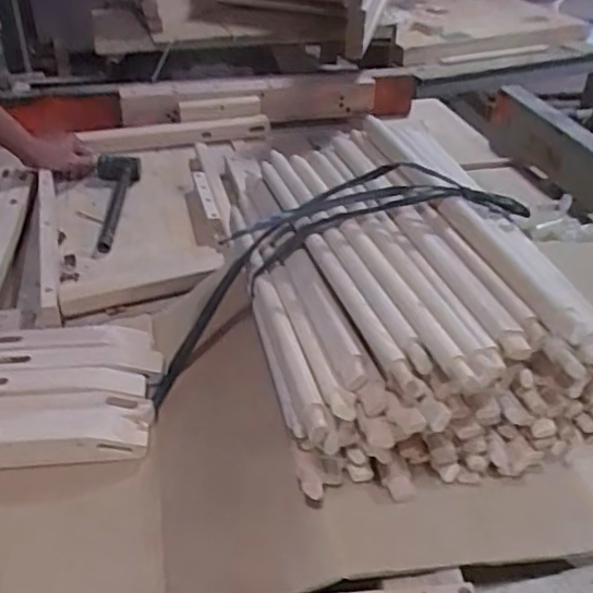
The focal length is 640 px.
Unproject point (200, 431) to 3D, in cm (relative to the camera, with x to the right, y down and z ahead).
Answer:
(-10.4, 14.6, 69.2)

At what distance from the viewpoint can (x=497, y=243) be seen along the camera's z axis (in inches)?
24.23

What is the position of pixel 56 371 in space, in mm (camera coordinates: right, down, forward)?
(-279, 87, 742)

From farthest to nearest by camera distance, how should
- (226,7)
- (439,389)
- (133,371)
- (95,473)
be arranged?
(226,7) > (133,371) > (95,473) > (439,389)

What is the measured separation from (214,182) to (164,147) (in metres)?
0.194

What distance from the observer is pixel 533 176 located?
1.370m

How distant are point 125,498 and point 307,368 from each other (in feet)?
0.925

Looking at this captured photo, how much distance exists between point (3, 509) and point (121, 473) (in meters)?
0.120

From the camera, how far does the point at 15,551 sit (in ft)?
2.063

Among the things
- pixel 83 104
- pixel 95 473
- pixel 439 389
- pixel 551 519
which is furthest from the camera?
pixel 83 104

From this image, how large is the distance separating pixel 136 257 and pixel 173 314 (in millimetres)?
167

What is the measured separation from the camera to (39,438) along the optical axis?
67.2 cm

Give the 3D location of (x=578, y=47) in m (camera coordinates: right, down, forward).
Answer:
(0.924, -0.817, 2.128)

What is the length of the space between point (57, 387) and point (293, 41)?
121.4cm

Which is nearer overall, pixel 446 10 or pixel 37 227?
pixel 37 227

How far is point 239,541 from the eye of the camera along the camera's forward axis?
22.55 inches

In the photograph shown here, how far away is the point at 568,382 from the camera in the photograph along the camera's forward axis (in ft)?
1.734

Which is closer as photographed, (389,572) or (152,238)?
(389,572)

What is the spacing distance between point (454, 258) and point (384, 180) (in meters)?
0.126

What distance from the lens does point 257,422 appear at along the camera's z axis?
2.077 feet

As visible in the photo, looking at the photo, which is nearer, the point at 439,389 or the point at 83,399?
the point at 439,389

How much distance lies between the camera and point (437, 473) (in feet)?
1.985

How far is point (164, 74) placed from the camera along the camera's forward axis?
1386mm
